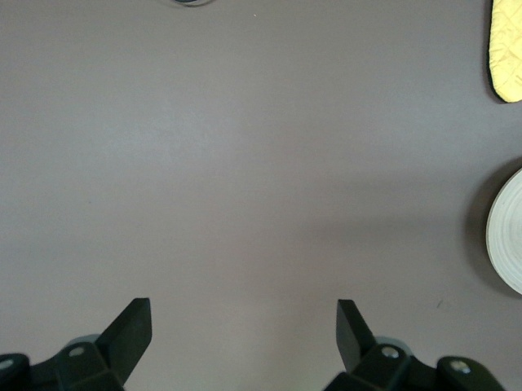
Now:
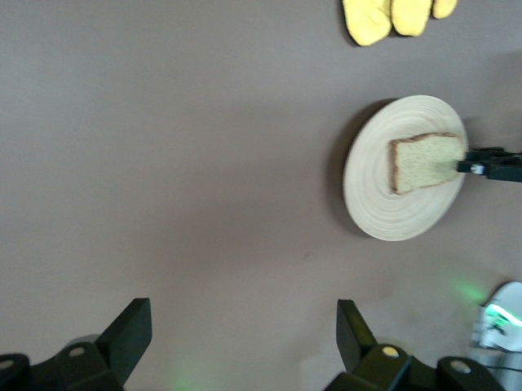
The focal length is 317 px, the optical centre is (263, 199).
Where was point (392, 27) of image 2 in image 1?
out of view
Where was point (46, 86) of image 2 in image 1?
[243, 137]
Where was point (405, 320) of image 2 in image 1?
out of view
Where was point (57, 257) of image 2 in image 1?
[225, 266]
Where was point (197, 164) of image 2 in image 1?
[343, 203]
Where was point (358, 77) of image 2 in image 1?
[505, 132]
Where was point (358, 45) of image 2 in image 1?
[505, 102]
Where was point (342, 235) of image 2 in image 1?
[483, 289]
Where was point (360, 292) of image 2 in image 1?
[508, 363]
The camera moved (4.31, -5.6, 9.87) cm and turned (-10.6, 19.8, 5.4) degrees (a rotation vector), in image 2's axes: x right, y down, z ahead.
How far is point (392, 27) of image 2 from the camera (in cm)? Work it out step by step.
Match in image 1: out of view, so can't triangulate
Depth by eye ≈ 57.6 cm
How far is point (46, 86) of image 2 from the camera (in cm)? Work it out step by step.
Match in image 1: (243, 137)
Lens distortion: small
Without the rotation = (243, 137) rotated by (10.6, -19.8, -5.4) degrees = (111, 72)
Disparity in x = 111 - 46 = 65 px
Pixels from centre = 111 - 263 = -152 px
Depth = (focal length × move right - pixels from centre × move ahead) / disparity = (317 × 4.31 - (-152) × 9.87) / 65 = (1366.27 - (-1500.24)) / 65 = 2866.51 / 65 = 44.1 cm
